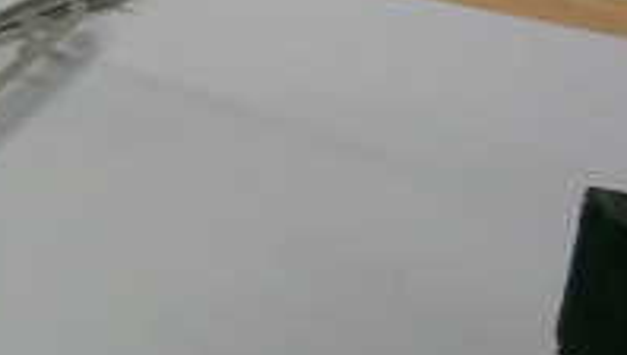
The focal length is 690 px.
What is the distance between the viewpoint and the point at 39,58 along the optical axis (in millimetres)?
398

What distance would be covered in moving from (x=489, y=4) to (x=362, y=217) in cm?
21.9

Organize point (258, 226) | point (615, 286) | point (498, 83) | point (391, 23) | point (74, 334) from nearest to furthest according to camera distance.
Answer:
point (615, 286), point (74, 334), point (258, 226), point (498, 83), point (391, 23)

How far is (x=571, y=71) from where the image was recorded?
1.290 ft

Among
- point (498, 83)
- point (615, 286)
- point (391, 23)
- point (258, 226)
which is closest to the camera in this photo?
point (615, 286)

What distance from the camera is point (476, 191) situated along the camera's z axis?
32.4cm

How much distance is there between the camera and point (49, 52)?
0.404 m

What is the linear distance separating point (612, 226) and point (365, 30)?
1.128 ft

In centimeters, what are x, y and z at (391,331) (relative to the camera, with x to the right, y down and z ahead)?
(2.7, 5.7, 26.7)

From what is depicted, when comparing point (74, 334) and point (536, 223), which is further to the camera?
point (536, 223)

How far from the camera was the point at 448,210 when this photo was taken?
0.315m

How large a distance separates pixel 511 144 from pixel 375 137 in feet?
0.203

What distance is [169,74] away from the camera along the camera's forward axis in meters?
0.388

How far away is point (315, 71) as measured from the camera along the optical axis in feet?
1.283

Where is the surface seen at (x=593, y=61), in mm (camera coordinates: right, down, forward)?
(144, -61, 400)

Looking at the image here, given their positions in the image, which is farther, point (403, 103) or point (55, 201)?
point (403, 103)

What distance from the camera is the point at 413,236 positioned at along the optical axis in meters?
0.303

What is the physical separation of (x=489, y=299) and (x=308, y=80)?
159 mm

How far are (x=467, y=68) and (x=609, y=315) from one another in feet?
1.030

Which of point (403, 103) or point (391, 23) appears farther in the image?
point (391, 23)

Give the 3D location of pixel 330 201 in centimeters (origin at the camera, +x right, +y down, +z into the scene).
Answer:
(0.6, 1.1, 31.6)

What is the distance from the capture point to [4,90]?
0.374 metres

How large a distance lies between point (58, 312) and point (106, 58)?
18.6 centimetres
